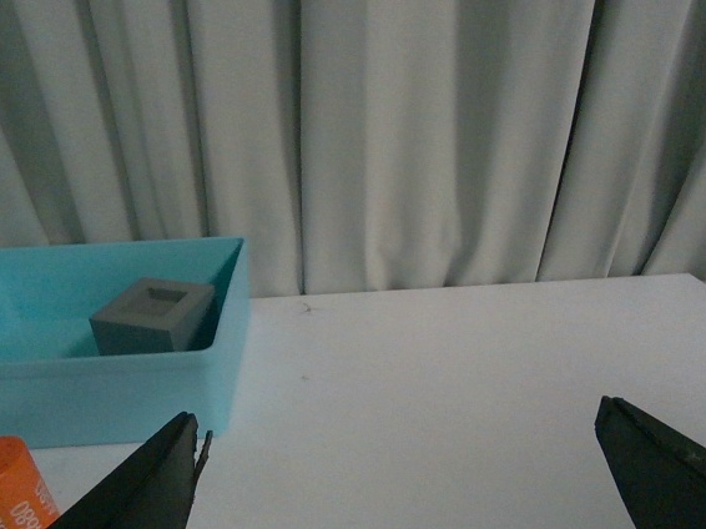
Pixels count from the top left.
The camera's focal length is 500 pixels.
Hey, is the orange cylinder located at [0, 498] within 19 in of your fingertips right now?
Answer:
yes
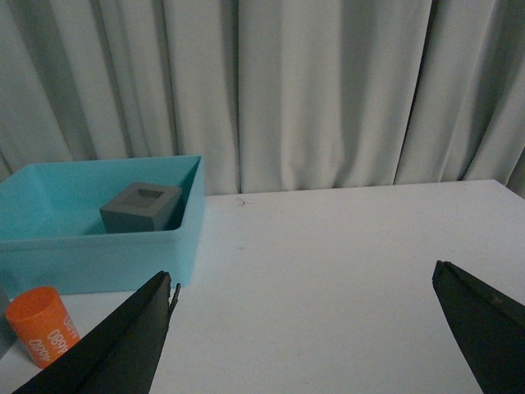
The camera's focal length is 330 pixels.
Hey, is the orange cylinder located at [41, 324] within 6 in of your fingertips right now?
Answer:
no
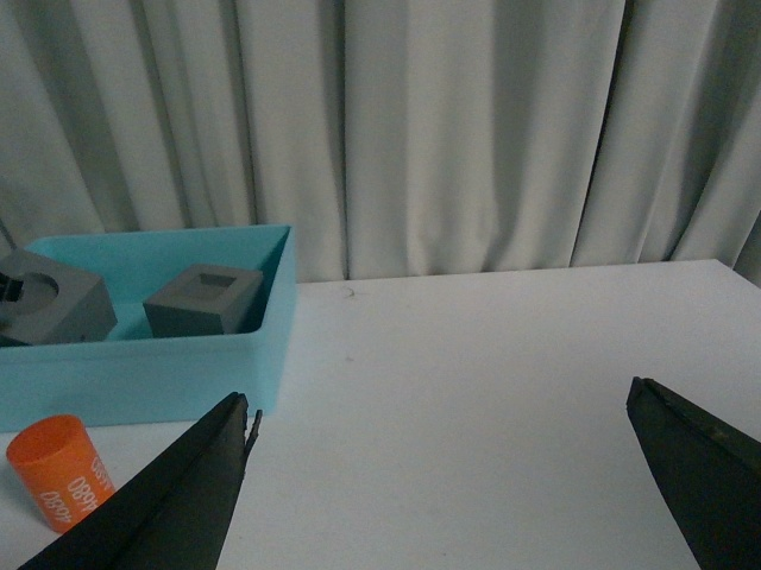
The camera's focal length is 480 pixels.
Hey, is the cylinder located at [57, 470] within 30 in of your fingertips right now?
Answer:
yes
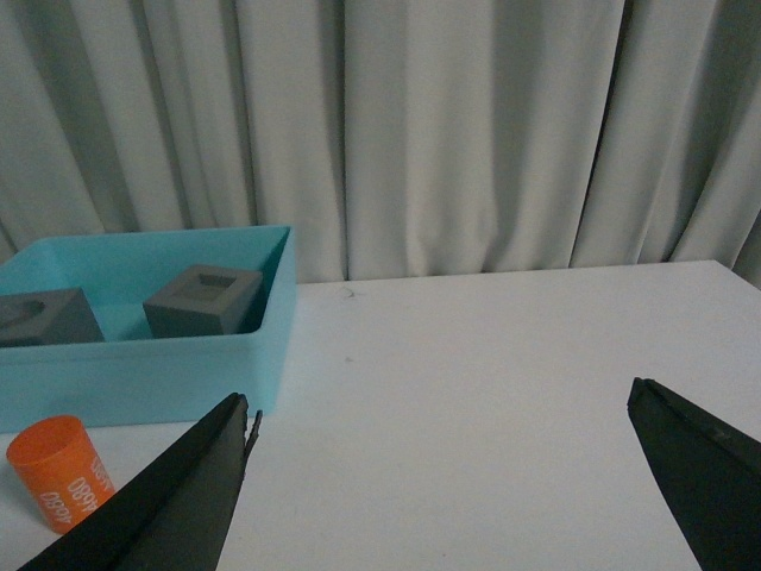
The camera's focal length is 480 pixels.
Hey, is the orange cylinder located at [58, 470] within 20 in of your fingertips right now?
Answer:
yes
